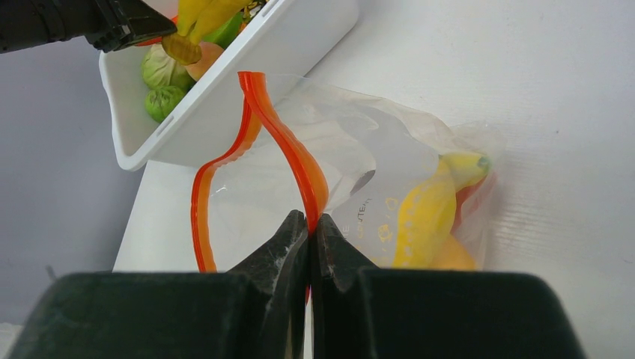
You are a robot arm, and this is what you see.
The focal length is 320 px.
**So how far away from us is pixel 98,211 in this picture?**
68.3cm

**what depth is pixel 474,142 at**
35.7cm

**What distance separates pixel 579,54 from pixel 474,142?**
12.9cm

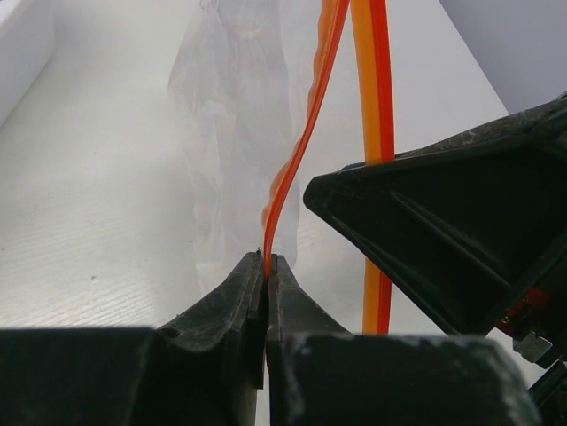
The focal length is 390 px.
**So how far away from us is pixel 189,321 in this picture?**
8.1cm

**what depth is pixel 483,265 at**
11.8cm

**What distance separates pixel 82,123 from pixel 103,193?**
7.4cm

